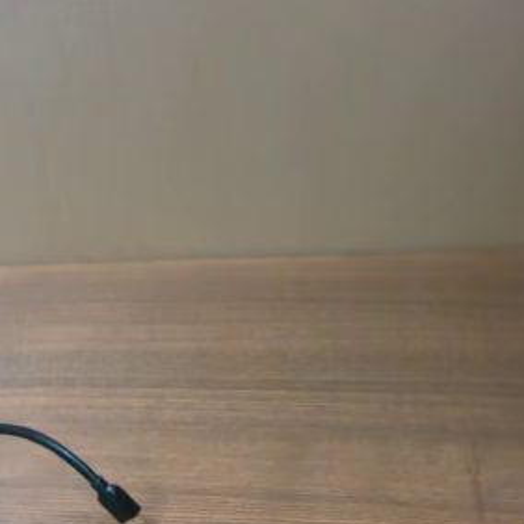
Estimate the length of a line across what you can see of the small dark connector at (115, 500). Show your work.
Physical span ≈ 2.8 cm
Endpoints: (102, 486), (138, 523)
Span in pixels = √((138 − 102)² + (523 − 486)²) = 52 px
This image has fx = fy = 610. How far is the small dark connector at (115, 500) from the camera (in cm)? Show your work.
Depth = focal length × physical span / span in pixels = 610 × 2.8 / 52 = 32.8 cm
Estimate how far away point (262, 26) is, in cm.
55.1
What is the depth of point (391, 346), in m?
0.468
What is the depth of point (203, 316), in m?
0.539
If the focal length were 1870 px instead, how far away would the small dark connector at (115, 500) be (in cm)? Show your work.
Depth = focal length × physical span / span in pixels = 1870 × 2.8 / 52 = 100.7 cm
